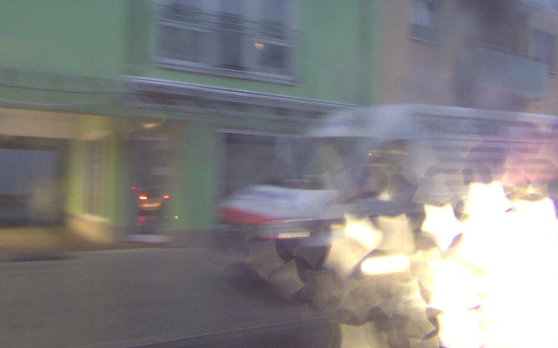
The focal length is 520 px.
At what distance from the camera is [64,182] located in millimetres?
15647

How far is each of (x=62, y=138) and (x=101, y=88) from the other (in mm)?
7799

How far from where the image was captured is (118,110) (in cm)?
954

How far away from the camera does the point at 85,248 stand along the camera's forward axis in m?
9.24

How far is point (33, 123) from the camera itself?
13.9 meters

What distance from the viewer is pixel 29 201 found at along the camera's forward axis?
87.5ft

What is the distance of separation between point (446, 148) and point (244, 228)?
315 centimetres

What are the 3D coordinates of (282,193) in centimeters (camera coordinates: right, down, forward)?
(5, 24, 657)

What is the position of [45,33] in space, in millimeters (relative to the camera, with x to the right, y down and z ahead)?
(-4016, -2313, 8878)

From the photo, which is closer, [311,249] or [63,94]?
[311,249]

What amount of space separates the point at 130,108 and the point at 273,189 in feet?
13.3

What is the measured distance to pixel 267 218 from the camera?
6345 mm

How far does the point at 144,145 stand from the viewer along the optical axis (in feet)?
34.9

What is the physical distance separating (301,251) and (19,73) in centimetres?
584

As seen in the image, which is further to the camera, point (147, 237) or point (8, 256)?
point (147, 237)

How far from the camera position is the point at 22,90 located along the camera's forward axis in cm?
871

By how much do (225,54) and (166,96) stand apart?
1487 mm

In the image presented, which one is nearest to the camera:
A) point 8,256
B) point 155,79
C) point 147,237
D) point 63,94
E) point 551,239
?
point 551,239

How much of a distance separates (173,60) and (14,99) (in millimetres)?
2879

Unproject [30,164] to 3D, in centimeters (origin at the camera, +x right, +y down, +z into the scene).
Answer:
(-1306, -46, 2728)

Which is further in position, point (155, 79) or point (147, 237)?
point (147, 237)

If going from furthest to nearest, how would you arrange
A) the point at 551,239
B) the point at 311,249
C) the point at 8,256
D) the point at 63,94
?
the point at 63,94 → the point at 8,256 → the point at 311,249 → the point at 551,239

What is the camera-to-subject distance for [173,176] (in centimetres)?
1016
